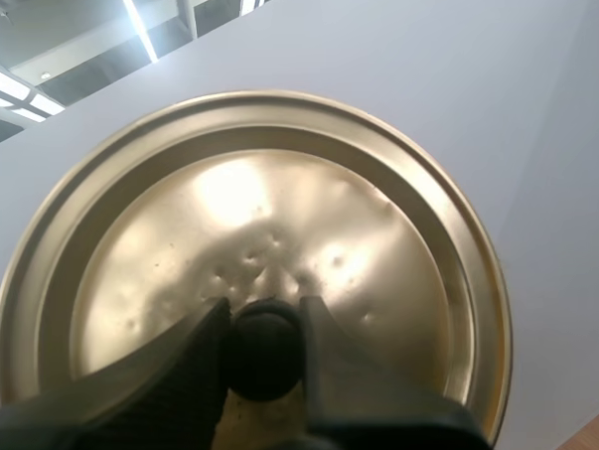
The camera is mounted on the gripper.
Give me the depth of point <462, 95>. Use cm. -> ~51.2 centimeters
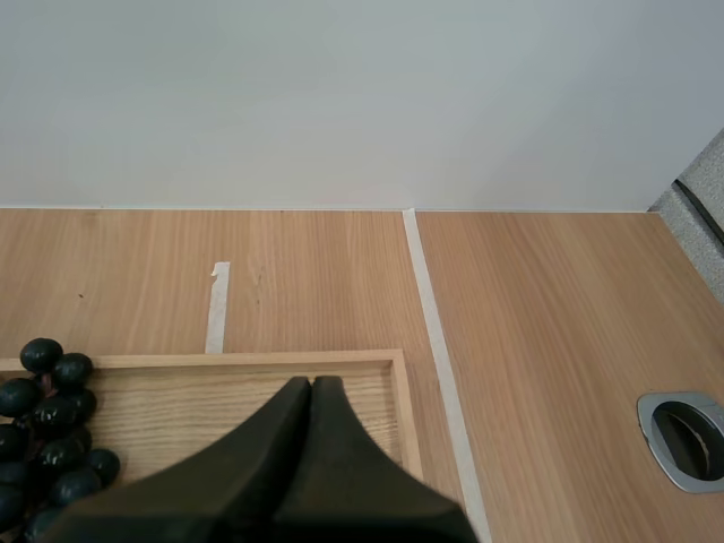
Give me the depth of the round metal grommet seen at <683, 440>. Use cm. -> ~31.3 centimeters
